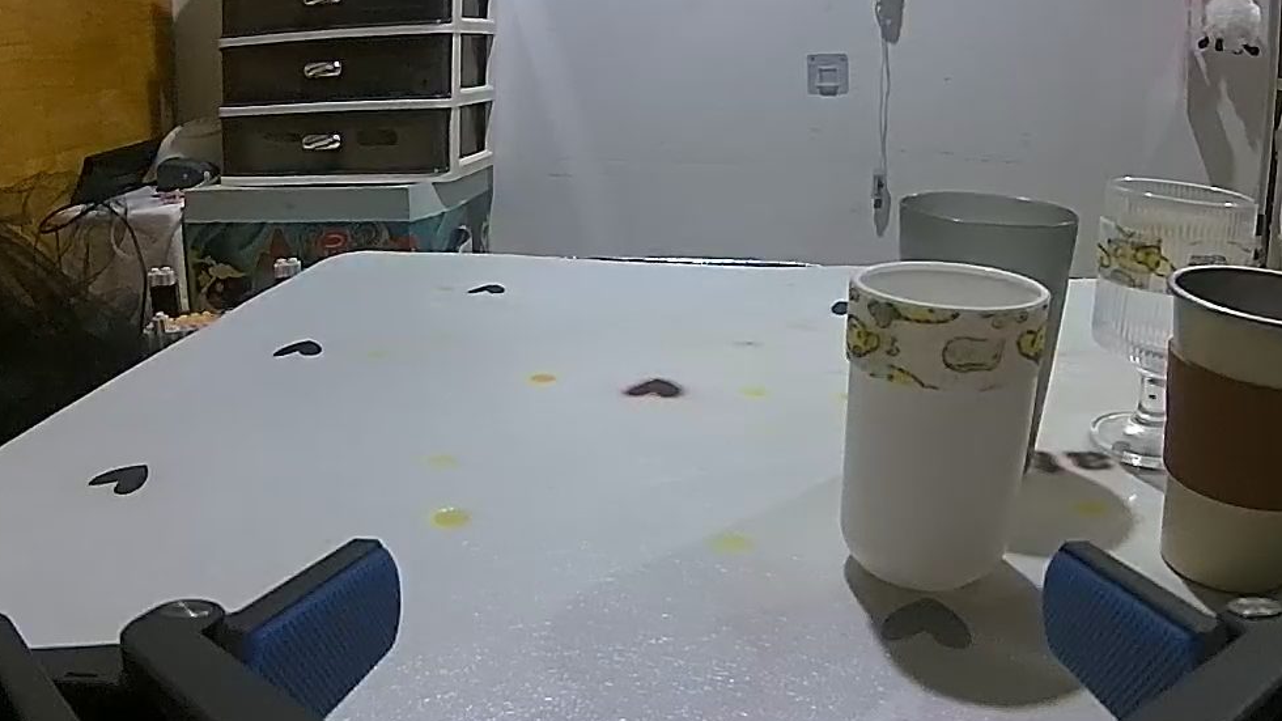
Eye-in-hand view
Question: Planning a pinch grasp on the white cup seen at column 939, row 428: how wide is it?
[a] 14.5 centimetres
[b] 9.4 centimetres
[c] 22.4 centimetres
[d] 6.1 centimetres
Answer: [d] 6.1 centimetres

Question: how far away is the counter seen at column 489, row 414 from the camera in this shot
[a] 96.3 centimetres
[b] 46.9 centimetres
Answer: [b] 46.9 centimetres

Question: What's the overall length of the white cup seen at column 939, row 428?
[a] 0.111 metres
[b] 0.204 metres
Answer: [a] 0.111 metres

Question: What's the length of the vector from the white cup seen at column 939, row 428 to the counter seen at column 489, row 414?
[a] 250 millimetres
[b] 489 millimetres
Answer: [a] 250 millimetres

